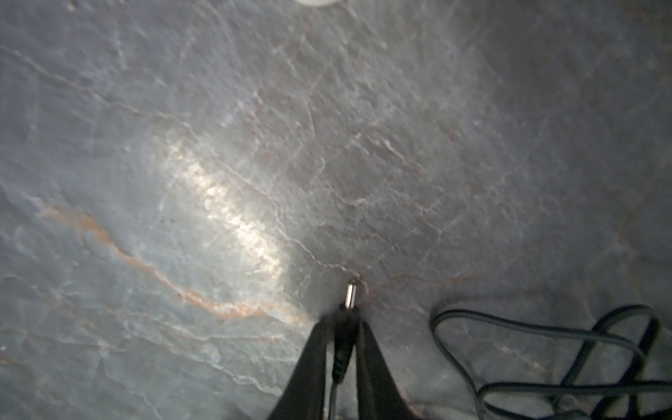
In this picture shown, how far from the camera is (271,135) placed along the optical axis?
0.247 feet

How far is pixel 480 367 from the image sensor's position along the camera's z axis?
0.099m

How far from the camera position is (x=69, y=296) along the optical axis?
96 millimetres

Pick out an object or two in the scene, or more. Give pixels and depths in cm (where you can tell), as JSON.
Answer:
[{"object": "plug", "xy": [344, 340]}, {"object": "desk", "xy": [182, 145], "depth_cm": 7.7}, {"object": "slack cable", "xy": [545, 363]}]

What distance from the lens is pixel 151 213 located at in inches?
3.32

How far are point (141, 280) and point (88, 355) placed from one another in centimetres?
4.9

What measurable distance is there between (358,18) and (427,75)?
0.025 metres

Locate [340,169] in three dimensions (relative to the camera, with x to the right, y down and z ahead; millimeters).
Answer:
(0, -10, 78)

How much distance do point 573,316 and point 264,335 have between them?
123mm

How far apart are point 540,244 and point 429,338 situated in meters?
0.053

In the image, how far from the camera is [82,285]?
0.094 m

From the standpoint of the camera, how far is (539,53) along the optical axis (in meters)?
0.067

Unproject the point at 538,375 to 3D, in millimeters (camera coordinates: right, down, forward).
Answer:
(84, 69, 99)

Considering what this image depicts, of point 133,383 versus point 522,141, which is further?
point 133,383

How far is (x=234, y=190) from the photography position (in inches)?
3.19

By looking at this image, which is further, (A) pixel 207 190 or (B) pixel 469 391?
(B) pixel 469 391

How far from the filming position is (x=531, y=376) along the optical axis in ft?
0.327
